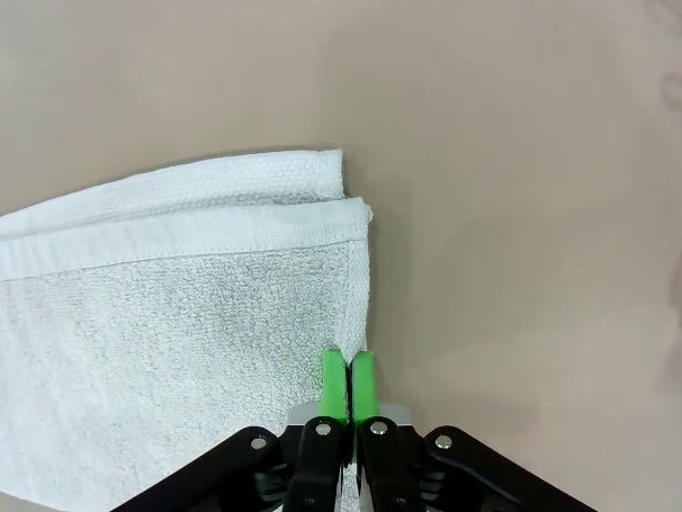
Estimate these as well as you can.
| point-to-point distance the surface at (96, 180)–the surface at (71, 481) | 0.166 m |
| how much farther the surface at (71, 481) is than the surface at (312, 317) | 0.025 m |
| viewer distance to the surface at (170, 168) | 0.146 m |
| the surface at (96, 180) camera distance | 0.147 m |
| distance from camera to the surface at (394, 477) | 0.082 m |
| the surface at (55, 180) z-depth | 0.147 m |
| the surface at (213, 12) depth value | 0.132 m |
